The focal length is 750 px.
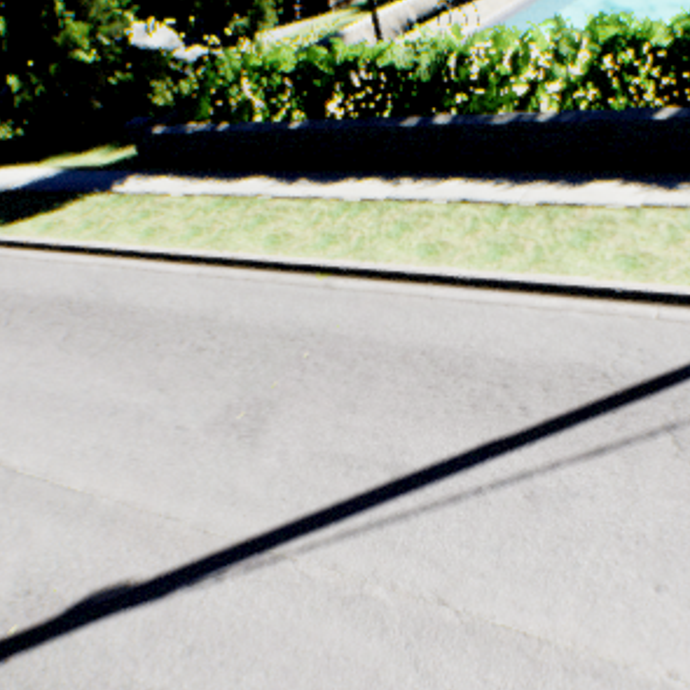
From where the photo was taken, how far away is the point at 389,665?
15.7ft

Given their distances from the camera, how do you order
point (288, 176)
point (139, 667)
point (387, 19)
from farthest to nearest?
point (387, 19) > point (288, 176) > point (139, 667)

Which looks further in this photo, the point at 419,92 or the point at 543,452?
the point at 419,92

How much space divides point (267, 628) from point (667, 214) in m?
6.99

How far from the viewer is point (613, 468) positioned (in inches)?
227

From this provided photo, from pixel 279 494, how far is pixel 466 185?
262 inches

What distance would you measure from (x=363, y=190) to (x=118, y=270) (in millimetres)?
4022

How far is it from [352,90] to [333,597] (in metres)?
10.3

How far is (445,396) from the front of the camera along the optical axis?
23.7 feet

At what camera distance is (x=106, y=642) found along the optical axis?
5.69m

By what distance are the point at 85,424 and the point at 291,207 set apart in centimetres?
546

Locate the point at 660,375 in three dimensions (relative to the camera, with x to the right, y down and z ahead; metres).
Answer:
(2.95, 0.28, 6.64)

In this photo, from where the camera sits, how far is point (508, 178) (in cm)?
1140

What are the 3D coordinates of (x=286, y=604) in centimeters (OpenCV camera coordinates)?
(-42, 195, 551)

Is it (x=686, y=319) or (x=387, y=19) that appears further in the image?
(x=387, y=19)

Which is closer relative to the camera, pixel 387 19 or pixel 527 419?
pixel 527 419

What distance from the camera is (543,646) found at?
4.56 metres

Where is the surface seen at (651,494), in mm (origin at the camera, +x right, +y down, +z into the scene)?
(2367, 1152, 5416)

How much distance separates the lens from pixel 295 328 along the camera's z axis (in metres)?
9.23

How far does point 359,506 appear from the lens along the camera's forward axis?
6208 mm

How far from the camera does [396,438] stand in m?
6.87

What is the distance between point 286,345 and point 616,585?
201 inches

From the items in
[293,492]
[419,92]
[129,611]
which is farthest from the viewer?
[419,92]
